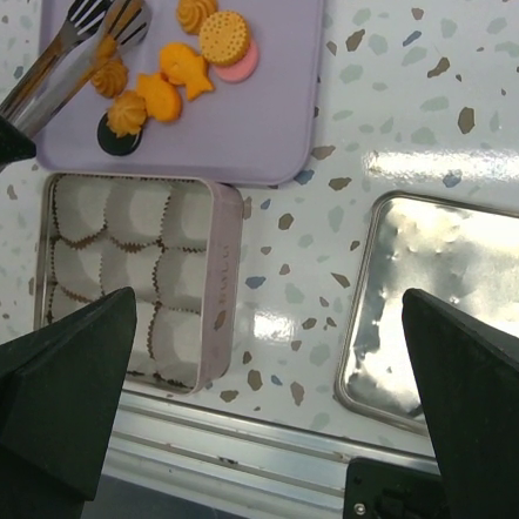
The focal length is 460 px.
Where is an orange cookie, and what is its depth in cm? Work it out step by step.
Pixel: (224, 31)
Edges: (225, 11), (225, 66)
Size in pixels = 66 - 11 = 55 px
Actual size ≈ 4.8 cm
Distance from the camera = focal length * actual size / size in pixels = 460 * 4.8 / 55 = 40.1 cm
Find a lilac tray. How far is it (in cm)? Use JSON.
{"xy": [245, 134], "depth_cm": 41.5}
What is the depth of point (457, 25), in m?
0.36
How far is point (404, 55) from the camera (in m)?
0.37
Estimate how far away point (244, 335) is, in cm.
42.0
